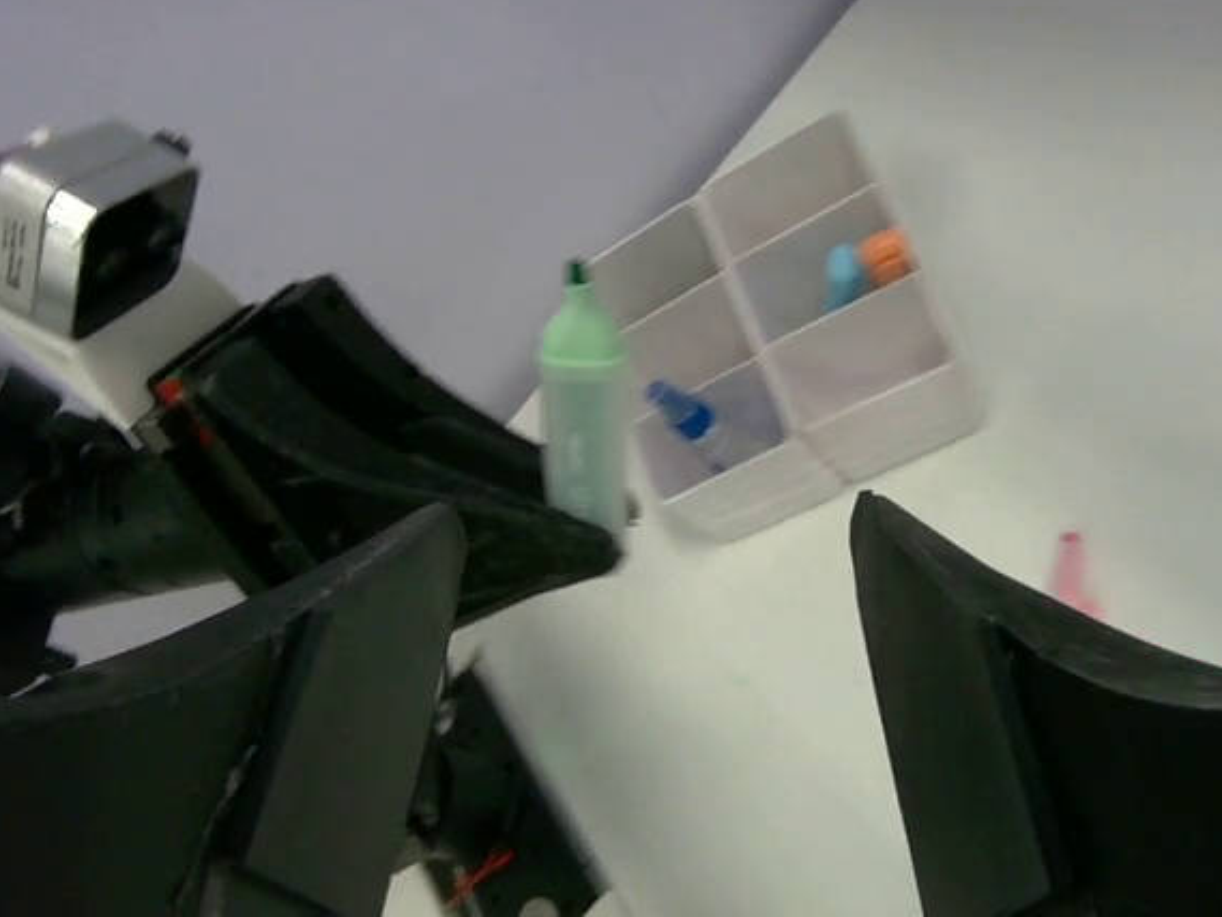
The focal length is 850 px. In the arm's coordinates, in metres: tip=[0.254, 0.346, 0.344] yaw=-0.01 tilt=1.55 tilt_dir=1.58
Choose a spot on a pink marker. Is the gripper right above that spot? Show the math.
Pink marker: pixel (1070, 572)
Spot straight below the gripper: (1084, 838)
Gap right in the picture ≈ 0.028 m
Gap up in the picture ≈ 0.112 m
Picture right, in the arm's axes = (cos(yaw), sin(yaw)) = (cos(-0.01), sin(-0.01)) = (1.000, -0.010)
Picture up, in the arm's axes = (-sin(yaw), cos(yaw)) = (0.010, 1.000)
Move = gap right × picture right + gap up × picture up = 0.028 × (1.000, -0.010) + 0.112 × (0.010, 1.000) = (0.029, 0.112) m
New position = tip + move = (0.254, 0.346) + (0.029, 0.112) = (0.283, 0.458) m
Length of the move = √(0.029² + 0.112²) = 0.116 m
Lined up (within 0.02 m)? 0.116 ≥ 0.02, so no
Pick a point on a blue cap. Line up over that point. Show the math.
Blue cap: pixel (688, 413)
Spot straight below the gripper: (1084, 838)
Gap right in the picture ≈ -0.118 m
Gap up in the picture ≈ 0.200 m
Picture right, in the arm's axes = (cos(yaw), sin(yaw)) = (cos(-0.01), sin(-0.01)) = (1.000, -0.010)
Picture up, in the arm's axes = (-sin(yaw), cos(yaw)) = (0.010, 1.000)
Move = gap right × picture right + gap up × picture up = -0.118 × (1.000, -0.010) + 0.200 × (0.010, 1.000) = (-0.116, 0.201) m
New position = tip + move = (0.254, 0.346) + (-0.116, 0.201) = (0.138, 0.547) m
Length of the move = √((-0.116)² + 0.201²) = 0.232 m
Lined up to begin with (within 0.02 m)? 0.232 ≥ 0.02, so no
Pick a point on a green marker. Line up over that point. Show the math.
Green marker: pixel (583, 357)
Spot straight below the gripper: (1084, 838)
Gap right in the picture ≈ -0.035 m
Gap up in the picture ≈ 0.067 m
Picture right, in the arm's axes = (cos(yaw), sin(yaw)) = (cos(-0.01), sin(-0.01)) = (1.000, -0.010)
Picture up, in the arm's axes = (-sin(yaw), cos(yaw)) = (0.010, 1.000)
Move = gap right × picture right + gap up × picture up = -0.035 × (1.000, -0.010) + 0.067 × (0.010, 1.000) = (-0.034, 0.067) m
New position = tip + move = (0.254, 0.346) + (-0.034, 0.067) = (0.220, 0.413) m
Length of the move = √((-0.034)² + 0.067²) = 0.075 m
Lined up to begin with (within 0.02 m)? 0.075 ≥ 0.02, so no
